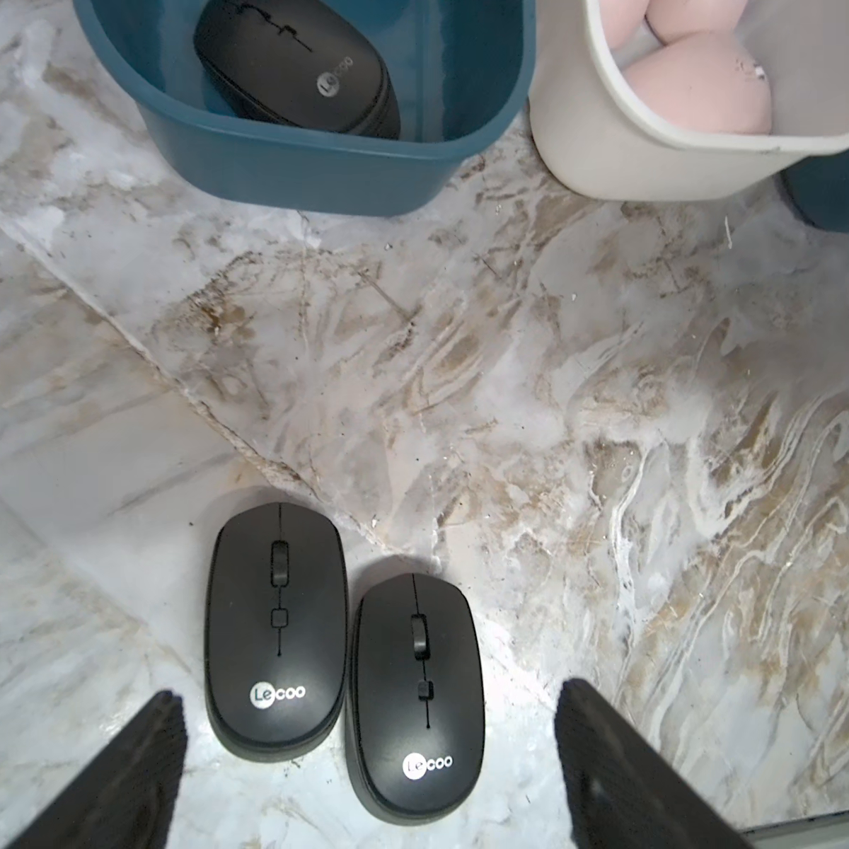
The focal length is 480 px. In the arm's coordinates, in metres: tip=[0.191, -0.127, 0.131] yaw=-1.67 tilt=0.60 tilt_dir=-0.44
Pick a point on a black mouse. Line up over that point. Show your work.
Black mouse: pixel (278, 567)
Spot straight below the gripper: (308, 602)
Gap right in the picture ≈ -0.012 m
Gap up in the picture ≈ 0.013 m
Picture right, in the arm's axes = (cos(yaw), sin(yaw)) = (cos(-1.67), sin(-1.67)) = (-0.099, -0.995)
Picture up, in the arm's axes = (-sin(yaw), cos(yaw)) = (0.995, -0.099)
Move = gap right × picture right + gap up × picture up = -0.012 × (-0.099, -0.995) + 0.013 × (0.995, -0.099) = (0.014, 0.011) m
New position = tip + move = (0.191, -0.127) + (0.014, 0.011) = (0.205, -0.116) m
Length of the move = √(0.014² + 0.011²) = 0.018 m
Already lined up (within 0.02 m)? 0.018 < 0.02, so yes
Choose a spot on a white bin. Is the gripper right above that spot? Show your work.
White bin: pixel (618, 154)
Spot straight below the gripper: (308, 602)
Gap right in the picture ≈ 0.134 m
Gap up in the picture ≈ 0.179 m
Picture right, in the arm's axes = (cos(yaw), sin(yaw)) = (cos(-1.67), sin(-1.67)) = (-0.099, -0.995)
Picture up, in the arm's axes = (-sin(yaw), cos(yaw)) = (0.995, -0.099)
Move = gap right × picture right + gap up × picture up = 0.134 × (-0.099, -0.995) + 0.179 × (0.995, -0.099) = (0.165, -0.151) m
New position = tip + move = (0.191, -0.127) + (0.165, -0.151) = (0.356, -0.278) m
Length of the move = √(0.165² + (-0.151)²) = 0.224 m
Lined up (within 0.02 m)? 0.224 ≥ 0.02, so no
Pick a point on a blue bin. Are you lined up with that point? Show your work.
Blue bin: pixel (457, 48)
Spot straight below the gripper: (308, 602)
Gap right in the picture ≈ 0.072 m
Gap up in the picture ≈ 0.239 m
Picture right, in the arm's axes = (cos(yaw), sin(yaw)) = (cos(-1.67), sin(-1.67)) = (-0.099, -0.995)
Picture up, in the arm's axes = (-sin(yaw), cos(yaw)) = (0.995, -0.099)
Move = gap right × picture right + gap up × picture up = 0.072 × (-0.099, -0.995) + 0.239 × (0.995, -0.099) = (0.231, -0.095) m
New position = tip + move = (0.191, -0.127) + (0.231, -0.095) = (0.422, -0.222) m
Length of the move = √(0.231² + (-0.095)²) = 0.250 m
Lined up (within 0.02 m)? 0.250 ≥ 0.02, so no
